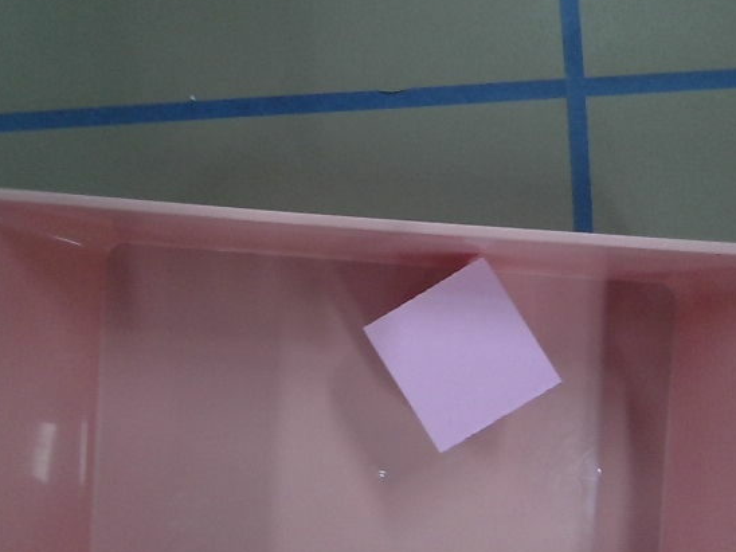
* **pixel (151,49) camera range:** 35.8 cm
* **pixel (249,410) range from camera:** 34.4 cm
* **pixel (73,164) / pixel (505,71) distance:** 24.9 cm
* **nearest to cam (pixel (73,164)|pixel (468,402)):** pixel (468,402)
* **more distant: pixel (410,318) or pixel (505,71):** pixel (505,71)
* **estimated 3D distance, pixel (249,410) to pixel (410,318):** 11.9 cm
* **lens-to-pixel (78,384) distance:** 32.3 cm
